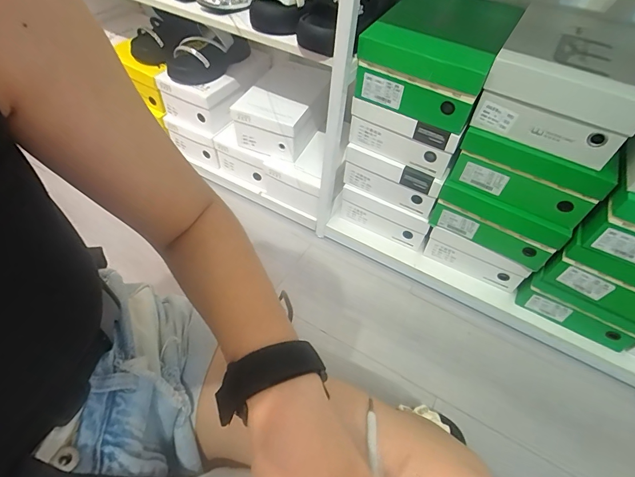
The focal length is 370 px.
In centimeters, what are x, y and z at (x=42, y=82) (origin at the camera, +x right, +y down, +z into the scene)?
(-12.1, -6.9, 16.2)

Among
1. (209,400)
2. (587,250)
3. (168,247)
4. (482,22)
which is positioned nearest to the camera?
(168,247)

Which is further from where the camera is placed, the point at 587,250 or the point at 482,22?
the point at 482,22

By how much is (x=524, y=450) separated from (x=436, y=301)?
0.326m

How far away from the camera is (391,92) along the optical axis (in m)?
0.658

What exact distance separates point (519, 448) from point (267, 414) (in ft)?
2.297

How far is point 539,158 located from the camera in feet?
2.003

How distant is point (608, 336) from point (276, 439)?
0.820 m

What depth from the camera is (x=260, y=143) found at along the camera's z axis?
2.937 feet

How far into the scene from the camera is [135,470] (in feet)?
0.881

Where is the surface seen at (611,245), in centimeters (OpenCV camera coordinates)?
(48.7, 1.1, 60.0)

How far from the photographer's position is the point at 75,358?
22.5cm

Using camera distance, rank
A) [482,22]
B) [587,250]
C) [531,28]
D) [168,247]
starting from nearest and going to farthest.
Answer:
1. [168,247]
2. [587,250]
3. [531,28]
4. [482,22]

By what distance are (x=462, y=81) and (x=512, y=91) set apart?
0.078 meters

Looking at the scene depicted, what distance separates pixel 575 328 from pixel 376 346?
422 millimetres

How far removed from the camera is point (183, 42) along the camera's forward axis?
2.856 ft

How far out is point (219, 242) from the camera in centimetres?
27.6

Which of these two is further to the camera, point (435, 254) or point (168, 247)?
point (435, 254)

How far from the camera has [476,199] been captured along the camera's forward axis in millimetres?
716

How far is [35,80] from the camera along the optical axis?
15.8cm

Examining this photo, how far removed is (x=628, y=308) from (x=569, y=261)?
0.453 feet

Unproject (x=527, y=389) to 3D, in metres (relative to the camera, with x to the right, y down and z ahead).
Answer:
(0.435, 0.312, 0.761)

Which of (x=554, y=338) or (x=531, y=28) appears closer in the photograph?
(x=531, y=28)
